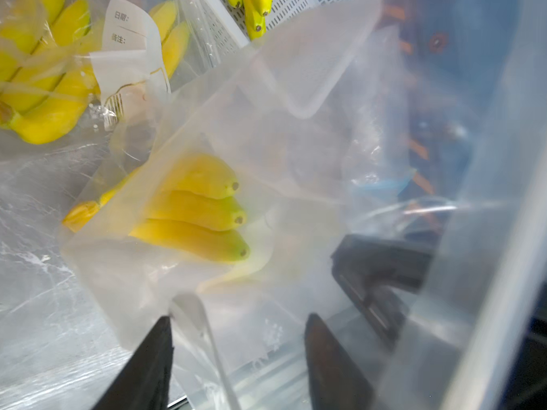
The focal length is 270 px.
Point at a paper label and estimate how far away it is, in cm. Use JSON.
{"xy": [129, 71], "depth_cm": 22.6}
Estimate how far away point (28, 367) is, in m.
0.274
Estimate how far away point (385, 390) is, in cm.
12.9
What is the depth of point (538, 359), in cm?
7.7
